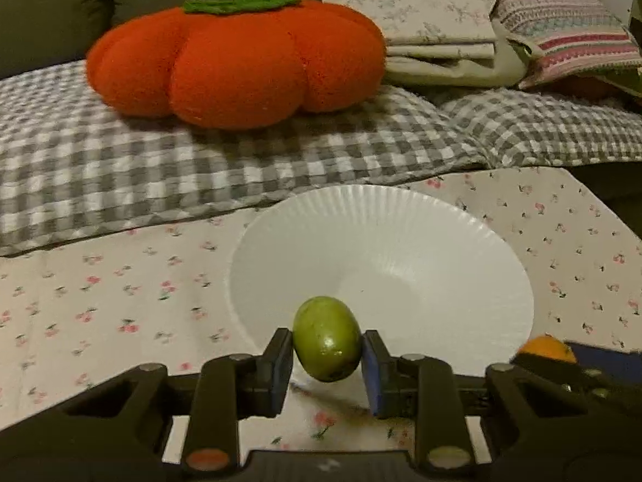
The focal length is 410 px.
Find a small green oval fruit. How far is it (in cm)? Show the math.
Pixel: (325, 325)
Edge pixels: (323, 296), (329, 381)
Size in pixels = √((329 − 323)² + (381 − 296)²) = 85 px
Real size ≈ 3.2 cm
Depth = focal length × real size ÷ size in pixels = 410 × 3.2 ÷ 85 = 15.4 cm
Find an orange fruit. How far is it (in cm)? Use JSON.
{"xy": [545, 345], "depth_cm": 17.2}
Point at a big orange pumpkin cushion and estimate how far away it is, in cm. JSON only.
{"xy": [243, 69], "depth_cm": 33.5}
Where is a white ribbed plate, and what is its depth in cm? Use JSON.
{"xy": [420, 270], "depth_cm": 32.1}
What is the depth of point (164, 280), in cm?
30.0
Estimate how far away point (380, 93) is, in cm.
51.7
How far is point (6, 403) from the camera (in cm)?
20.2
